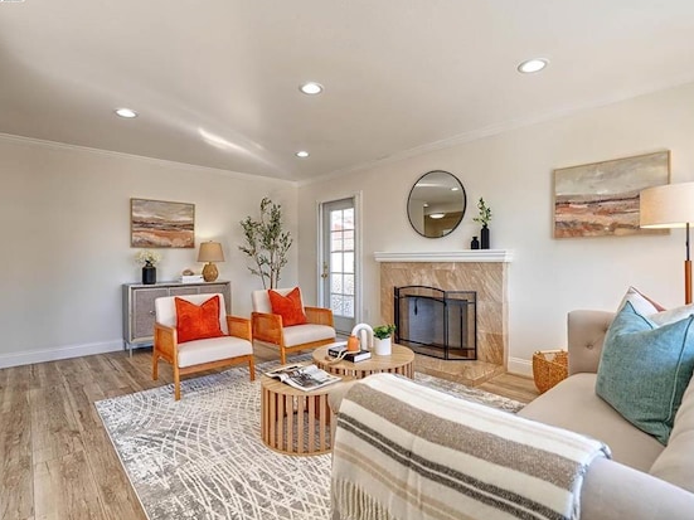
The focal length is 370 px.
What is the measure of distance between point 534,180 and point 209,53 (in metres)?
2.89

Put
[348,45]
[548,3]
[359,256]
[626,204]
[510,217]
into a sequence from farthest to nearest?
1. [359,256]
2. [510,217]
3. [626,204]
4. [348,45]
5. [548,3]

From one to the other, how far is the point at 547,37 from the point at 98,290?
5078mm

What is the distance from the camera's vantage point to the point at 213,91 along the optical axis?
282 cm

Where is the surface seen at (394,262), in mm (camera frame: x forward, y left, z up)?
(4544, -595, -30)

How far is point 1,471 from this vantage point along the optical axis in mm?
2006

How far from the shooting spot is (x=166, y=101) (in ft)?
9.93

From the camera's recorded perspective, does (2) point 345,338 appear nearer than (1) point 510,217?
No

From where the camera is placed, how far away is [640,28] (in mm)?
2047

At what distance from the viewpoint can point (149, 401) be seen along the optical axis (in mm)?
2932

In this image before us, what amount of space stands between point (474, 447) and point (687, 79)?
3323mm

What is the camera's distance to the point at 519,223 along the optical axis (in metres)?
3.51

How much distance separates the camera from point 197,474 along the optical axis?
196cm

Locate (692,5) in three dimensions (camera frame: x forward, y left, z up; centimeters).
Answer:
(186, -178, 131)

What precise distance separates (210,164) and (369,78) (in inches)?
124

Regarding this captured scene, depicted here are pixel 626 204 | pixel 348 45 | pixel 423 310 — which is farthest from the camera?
pixel 423 310

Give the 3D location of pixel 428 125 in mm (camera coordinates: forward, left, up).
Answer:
(3592, -807, 1327)

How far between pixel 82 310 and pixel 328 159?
3476 mm

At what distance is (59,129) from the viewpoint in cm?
370

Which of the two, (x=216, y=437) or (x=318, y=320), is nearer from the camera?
(x=216, y=437)

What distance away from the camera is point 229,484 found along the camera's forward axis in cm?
187

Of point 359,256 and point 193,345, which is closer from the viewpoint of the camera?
point 193,345

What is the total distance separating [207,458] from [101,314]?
3.28 metres
